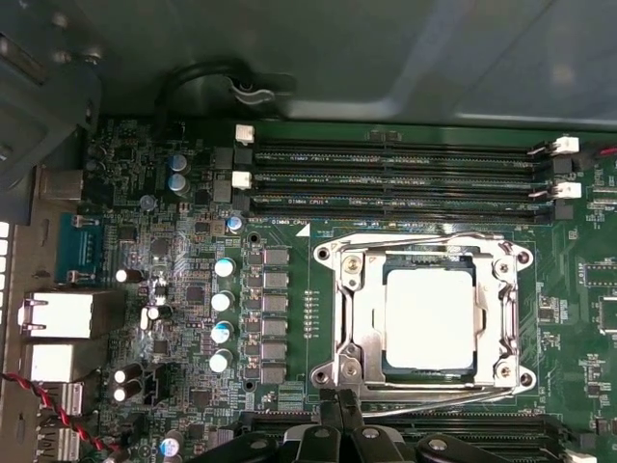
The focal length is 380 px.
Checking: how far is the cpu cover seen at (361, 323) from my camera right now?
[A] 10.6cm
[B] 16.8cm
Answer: B
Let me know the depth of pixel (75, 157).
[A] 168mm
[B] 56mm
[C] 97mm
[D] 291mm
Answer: A
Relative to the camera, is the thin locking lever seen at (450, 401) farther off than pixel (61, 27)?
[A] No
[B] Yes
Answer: B
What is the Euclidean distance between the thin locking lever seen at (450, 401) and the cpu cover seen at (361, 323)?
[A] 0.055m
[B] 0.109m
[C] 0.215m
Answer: A
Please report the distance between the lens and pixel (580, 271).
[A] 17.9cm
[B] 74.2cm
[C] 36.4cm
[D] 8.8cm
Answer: A
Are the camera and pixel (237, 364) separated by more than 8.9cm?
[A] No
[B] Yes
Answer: B
